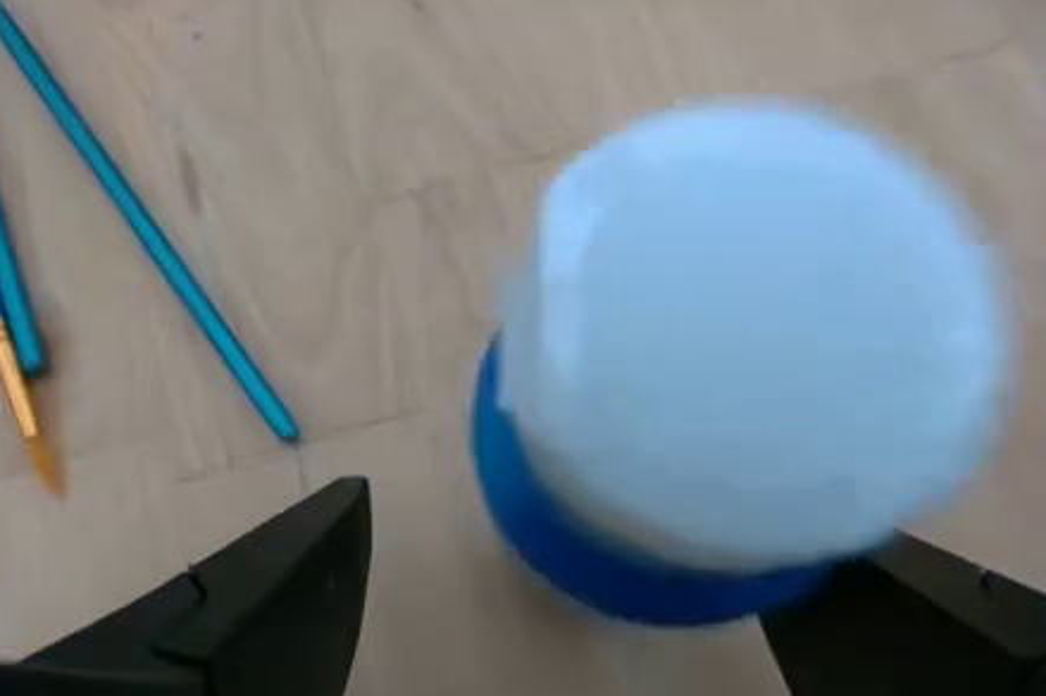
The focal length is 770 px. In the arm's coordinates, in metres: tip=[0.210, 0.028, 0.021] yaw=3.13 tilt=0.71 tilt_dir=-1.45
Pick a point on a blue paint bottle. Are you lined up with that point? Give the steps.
Blue paint bottle: pixel (725, 370)
Going straight down, the gripper lands at: (553, 500)
Gap right in the image: about 0.015 m
Gap up in the image: about 0.001 m
Image right, in the arm's axes = (cos(yaw), sin(yaw)) = (cos(3.13), sin(3.13)) = (-1.000, 0.012)
Image up, in the arm's axes = (-sin(yaw), cos(yaw)) = (-0.012, -1.000)
Move = gap right * image right + gap up * image up = 0.015 * (-1.000, 0.012) + 0.001 * (-0.012, -1.000) = (-0.015, -0.001) m
Target = tip + move = (0.210, 0.028) + (-0.015, -0.001) = (0.195, 0.027) m
Distance to move = sqrt((-0.015)^2 + (-0.001)^2) = 0.015 m
Lined up (within 0.02 m)? 0.015 < 0.02, so yes
